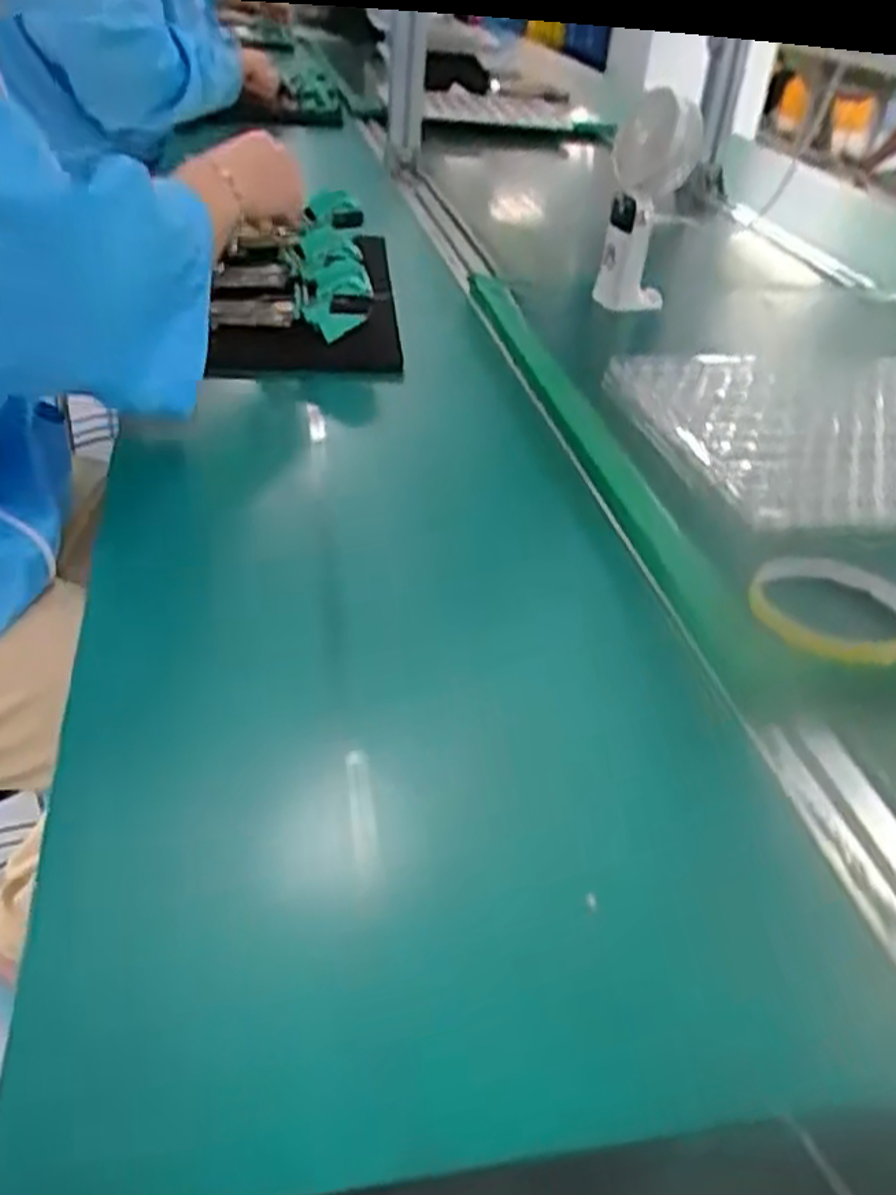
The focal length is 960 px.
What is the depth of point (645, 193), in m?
0.793
